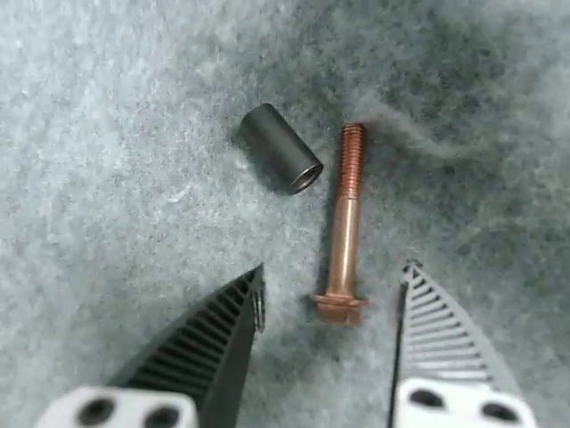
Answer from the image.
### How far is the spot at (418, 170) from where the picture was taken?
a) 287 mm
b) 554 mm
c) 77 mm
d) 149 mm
d) 149 mm

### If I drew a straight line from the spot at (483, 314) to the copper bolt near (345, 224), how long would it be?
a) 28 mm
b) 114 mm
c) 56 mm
c) 56 mm

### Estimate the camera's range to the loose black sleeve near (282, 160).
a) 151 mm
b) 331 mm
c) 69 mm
a) 151 mm

